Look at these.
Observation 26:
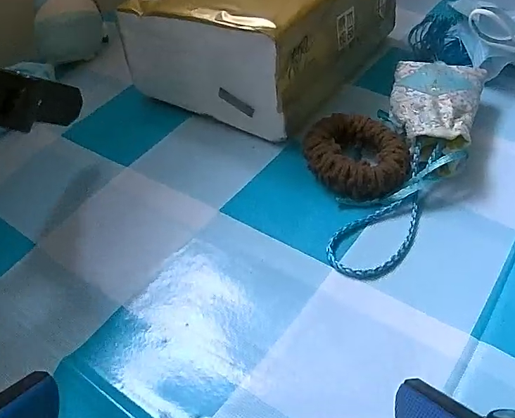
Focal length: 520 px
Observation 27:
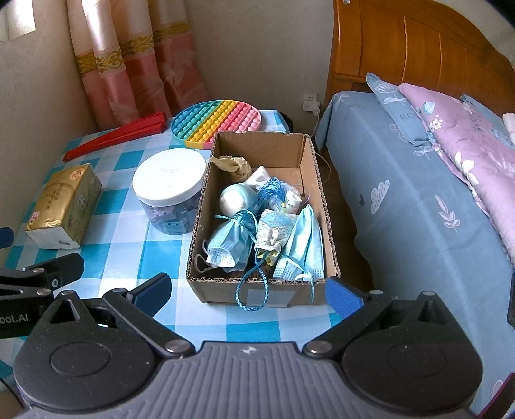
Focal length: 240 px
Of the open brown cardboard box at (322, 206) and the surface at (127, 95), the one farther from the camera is the surface at (127, 95).
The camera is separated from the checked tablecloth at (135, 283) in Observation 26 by 19.3 cm.
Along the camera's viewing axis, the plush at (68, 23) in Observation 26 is 29.9 cm out.
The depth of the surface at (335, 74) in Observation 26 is 26.1 cm.
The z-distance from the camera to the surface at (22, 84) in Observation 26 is 17.8 cm.
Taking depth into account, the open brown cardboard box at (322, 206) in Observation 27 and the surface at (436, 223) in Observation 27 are 42.3 cm apart.
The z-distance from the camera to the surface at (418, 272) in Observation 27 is 48.4 cm.
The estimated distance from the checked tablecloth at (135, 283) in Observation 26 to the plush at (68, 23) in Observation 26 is 19.3 cm.
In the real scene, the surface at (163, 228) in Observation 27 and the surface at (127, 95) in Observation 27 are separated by 45.8 cm, point to point.
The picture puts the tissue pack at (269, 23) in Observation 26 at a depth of 20.7 cm.
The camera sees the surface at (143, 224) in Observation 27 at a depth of 32.3 cm.
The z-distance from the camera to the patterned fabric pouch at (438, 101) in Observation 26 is 22.3 cm.
